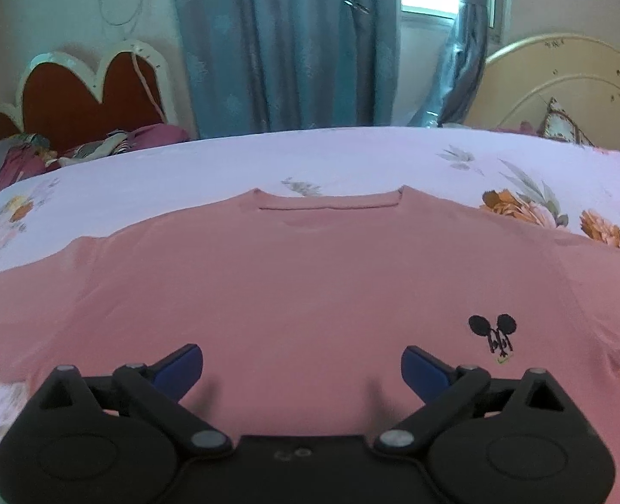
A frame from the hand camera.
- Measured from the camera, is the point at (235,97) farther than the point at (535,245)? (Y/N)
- Y.
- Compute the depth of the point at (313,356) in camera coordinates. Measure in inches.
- 8.4 in.
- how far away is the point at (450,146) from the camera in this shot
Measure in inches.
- 17.2 in.
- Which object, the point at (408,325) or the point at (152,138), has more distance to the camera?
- The point at (152,138).
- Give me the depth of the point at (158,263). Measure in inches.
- 11.4 in.
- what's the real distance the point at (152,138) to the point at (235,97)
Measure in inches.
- 16.1 in.
